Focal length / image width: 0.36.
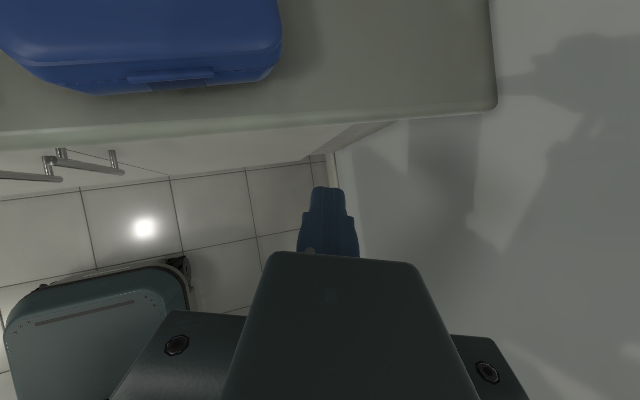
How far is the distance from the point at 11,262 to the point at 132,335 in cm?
56.9

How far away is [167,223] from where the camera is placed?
1.013 m

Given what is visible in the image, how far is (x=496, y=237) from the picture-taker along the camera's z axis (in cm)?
42.7

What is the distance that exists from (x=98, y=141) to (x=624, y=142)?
0.563 metres

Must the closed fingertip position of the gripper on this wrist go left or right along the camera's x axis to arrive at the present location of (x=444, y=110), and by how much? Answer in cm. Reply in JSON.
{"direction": "right", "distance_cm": 18.0}

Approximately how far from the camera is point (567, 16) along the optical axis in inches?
11.60

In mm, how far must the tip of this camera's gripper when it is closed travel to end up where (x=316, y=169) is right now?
1028

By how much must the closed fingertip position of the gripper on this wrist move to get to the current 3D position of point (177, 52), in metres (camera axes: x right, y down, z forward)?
(-0.121, -0.118, 0.030)

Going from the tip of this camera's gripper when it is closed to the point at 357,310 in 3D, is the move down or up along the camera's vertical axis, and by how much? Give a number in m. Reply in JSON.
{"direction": "down", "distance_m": 0.019}

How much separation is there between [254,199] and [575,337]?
1025mm

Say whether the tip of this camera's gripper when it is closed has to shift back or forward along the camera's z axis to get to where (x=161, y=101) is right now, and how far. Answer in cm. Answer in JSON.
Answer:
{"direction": "forward", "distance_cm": 9.0}

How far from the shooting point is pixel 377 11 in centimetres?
32.6

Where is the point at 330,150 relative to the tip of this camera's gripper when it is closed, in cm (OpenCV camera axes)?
(3.9, -20.4, 84.8)

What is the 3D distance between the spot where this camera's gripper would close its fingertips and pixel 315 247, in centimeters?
6.9

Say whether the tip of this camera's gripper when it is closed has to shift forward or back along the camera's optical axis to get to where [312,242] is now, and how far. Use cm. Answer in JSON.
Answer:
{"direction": "back", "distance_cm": 6.3}

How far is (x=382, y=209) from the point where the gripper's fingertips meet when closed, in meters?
0.645

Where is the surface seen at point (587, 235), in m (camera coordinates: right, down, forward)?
(0.337, 0.045, 0.309)

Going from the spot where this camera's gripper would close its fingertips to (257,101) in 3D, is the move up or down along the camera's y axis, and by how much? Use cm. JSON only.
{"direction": "up", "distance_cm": 11.3}

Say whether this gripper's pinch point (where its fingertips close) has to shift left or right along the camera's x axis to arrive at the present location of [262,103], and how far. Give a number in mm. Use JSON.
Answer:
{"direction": "left", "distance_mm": 72}

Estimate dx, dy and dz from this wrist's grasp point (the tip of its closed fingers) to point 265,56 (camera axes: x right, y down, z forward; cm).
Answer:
(-5.5, -13.1, 5.8)
